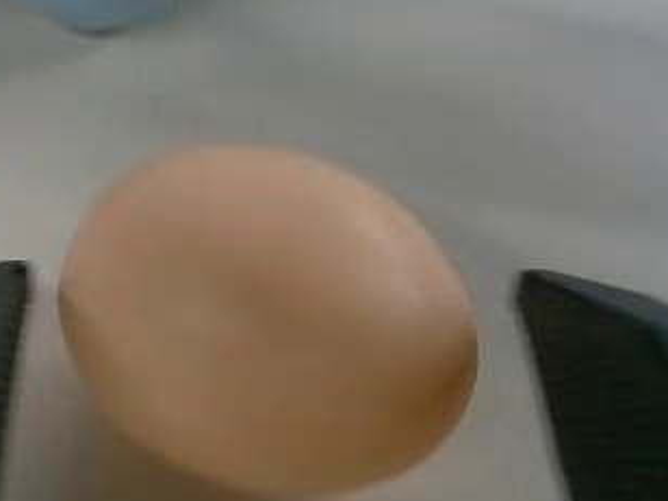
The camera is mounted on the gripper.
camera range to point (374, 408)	8.9 cm
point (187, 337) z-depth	8.7 cm
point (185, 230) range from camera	9.0 cm
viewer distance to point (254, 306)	8.7 cm
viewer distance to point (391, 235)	9.4 cm
